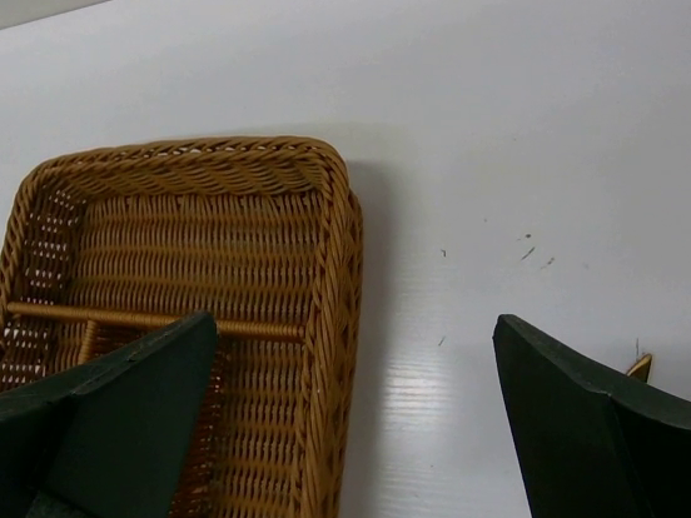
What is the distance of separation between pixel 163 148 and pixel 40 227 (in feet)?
0.464

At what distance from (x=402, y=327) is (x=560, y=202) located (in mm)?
132

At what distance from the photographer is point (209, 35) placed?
0.464m

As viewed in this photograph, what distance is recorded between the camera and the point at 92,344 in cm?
35.4

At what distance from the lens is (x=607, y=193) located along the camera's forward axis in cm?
30.3

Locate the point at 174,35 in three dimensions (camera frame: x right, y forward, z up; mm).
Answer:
(-165, 481, 216)

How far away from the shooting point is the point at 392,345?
0.331 metres

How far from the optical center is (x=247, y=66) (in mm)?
438

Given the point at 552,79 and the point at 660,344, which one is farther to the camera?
the point at 552,79

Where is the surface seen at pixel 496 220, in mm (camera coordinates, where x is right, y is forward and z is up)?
(101, 325, 26)

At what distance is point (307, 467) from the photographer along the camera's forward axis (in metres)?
0.267

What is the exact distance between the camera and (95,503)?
8.9 centimetres

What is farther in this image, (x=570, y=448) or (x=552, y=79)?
(x=552, y=79)

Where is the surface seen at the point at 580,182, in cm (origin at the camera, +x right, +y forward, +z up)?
(15.3, 31.1, 5.0)

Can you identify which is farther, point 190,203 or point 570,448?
point 190,203

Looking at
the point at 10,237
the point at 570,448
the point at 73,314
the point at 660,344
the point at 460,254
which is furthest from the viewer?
the point at 10,237

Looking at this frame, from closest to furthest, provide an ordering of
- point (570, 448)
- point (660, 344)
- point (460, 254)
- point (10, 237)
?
point (570, 448) → point (660, 344) → point (460, 254) → point (10, 237)

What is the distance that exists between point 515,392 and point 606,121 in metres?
0.258

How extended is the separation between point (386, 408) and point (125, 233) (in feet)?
0.880

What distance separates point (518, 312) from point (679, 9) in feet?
0.753

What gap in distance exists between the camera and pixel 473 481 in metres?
0.293

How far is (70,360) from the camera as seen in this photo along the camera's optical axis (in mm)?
412

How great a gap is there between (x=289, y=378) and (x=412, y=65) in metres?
0.252
